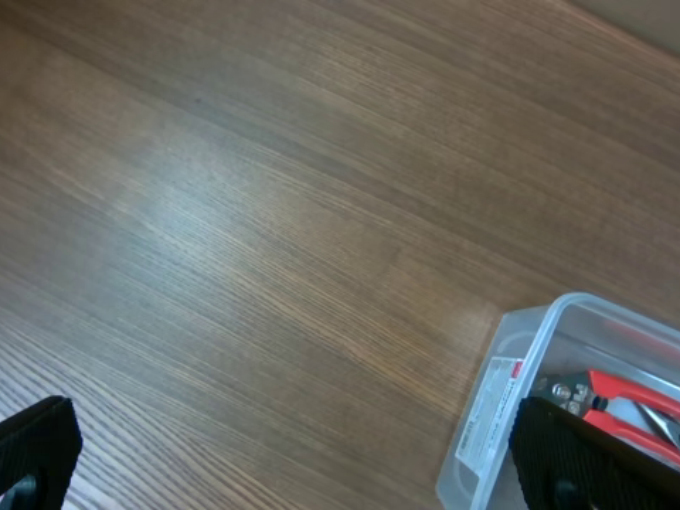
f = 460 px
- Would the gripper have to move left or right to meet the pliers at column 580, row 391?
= right
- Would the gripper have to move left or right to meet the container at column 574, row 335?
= right
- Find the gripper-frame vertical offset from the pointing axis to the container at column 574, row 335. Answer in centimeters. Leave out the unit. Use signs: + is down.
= 15.0
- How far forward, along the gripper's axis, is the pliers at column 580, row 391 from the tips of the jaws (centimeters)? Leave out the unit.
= 20.3
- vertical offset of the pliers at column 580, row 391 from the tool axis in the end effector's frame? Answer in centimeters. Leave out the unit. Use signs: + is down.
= 18.0
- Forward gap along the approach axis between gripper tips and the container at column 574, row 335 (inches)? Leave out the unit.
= 9.3
